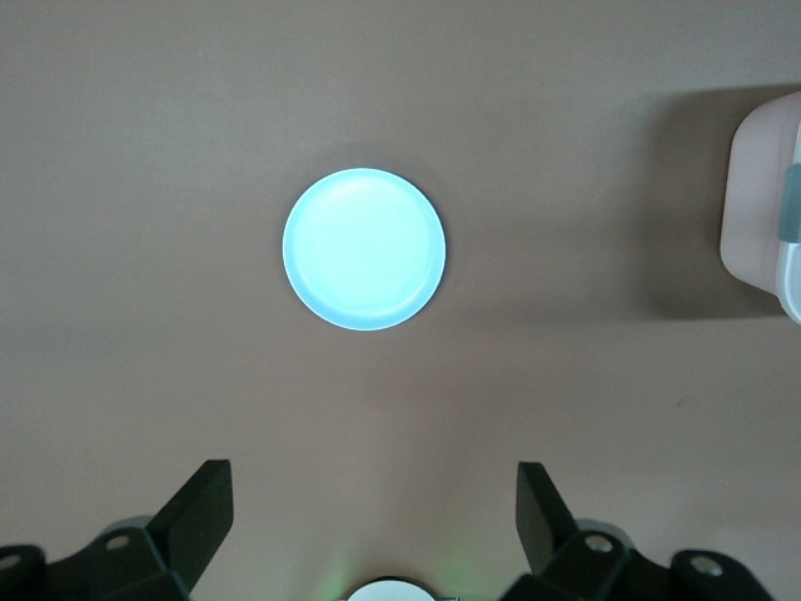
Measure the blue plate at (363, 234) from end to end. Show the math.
Real size: about 18.5 cm
Opposite edges: (364, 168), (364, 329)
Size in pixels = 329 - 168 = 161 px
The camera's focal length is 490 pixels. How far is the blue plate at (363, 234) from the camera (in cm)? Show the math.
Depth = focal length * real size / size in pixels = 490 * 18.5 / 161 = 56.3 cm
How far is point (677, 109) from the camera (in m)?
0.521
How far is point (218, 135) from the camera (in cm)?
54.1
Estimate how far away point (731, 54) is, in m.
0.506
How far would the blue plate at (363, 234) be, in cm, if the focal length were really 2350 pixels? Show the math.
Depth = focal length * real size / size in pixels = 2350 * 18.5 / 161 = 270.0 cm
